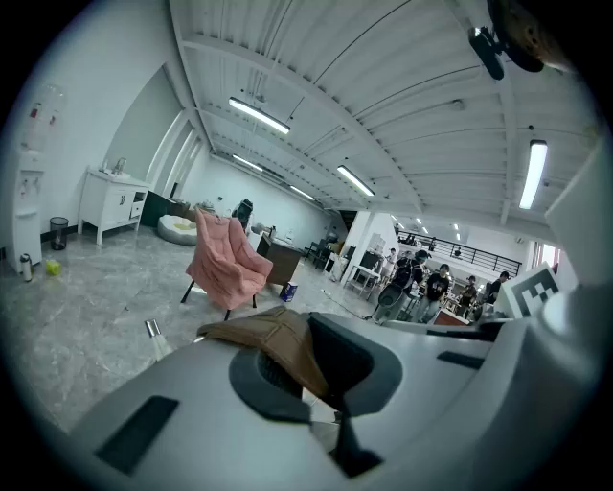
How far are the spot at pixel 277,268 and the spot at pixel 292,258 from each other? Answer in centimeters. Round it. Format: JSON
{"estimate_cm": 24}
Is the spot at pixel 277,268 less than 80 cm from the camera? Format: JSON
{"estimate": false}
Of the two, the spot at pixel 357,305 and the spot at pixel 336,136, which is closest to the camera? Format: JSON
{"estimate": "spot at pixel 336,136"}
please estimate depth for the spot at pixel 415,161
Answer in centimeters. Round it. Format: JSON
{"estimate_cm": 188}
